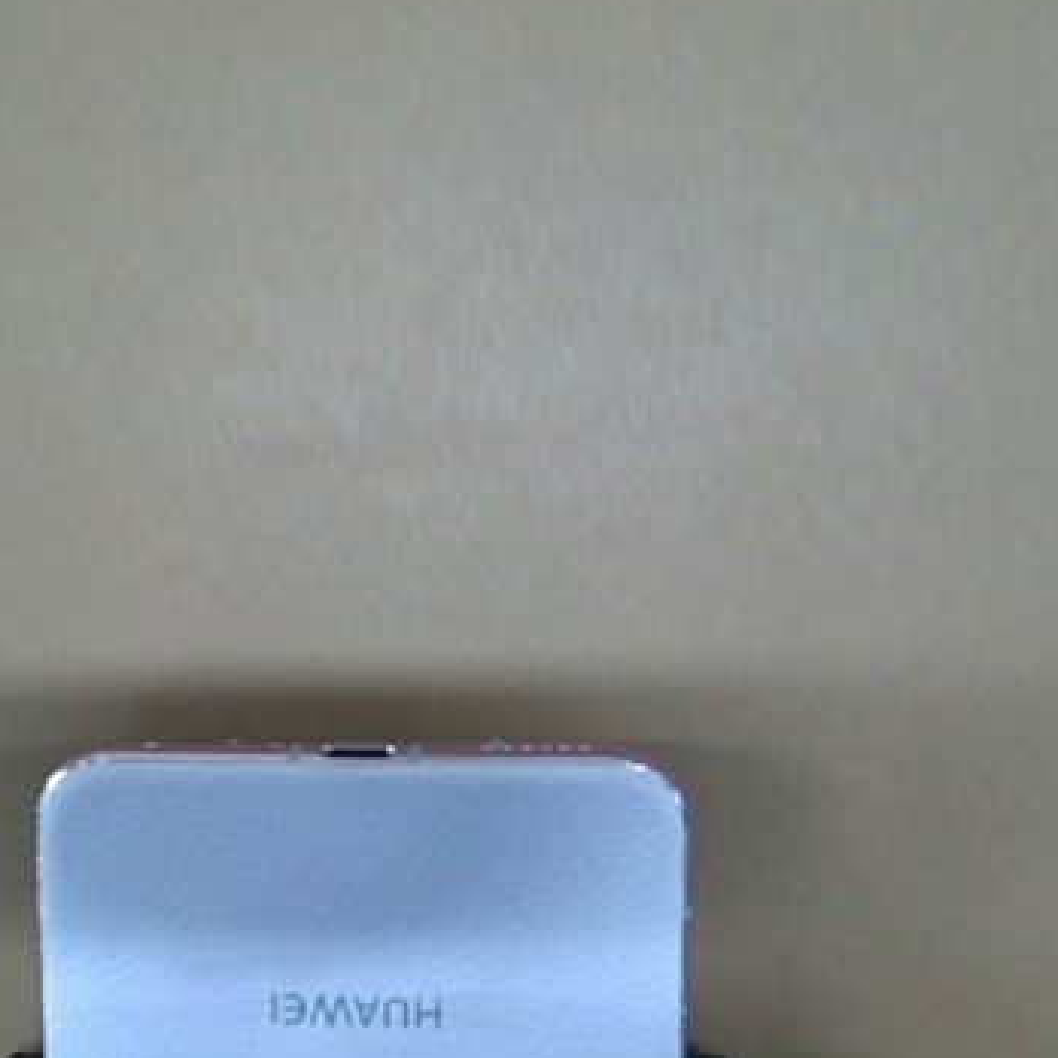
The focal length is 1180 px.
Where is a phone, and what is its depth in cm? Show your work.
Position in the image: (360, 986)
Endpoints: (47, 1054), (682, 1054)
Apparent size = 682 - 47 = 635 px
Real size ~ 7.2 cm
Distance from the camera = focal length * real size / apparent size = 1180 * 7.2 / 635 = 13.4 cm
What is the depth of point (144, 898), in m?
0.132
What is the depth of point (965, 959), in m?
0.151
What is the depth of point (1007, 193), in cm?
14.4
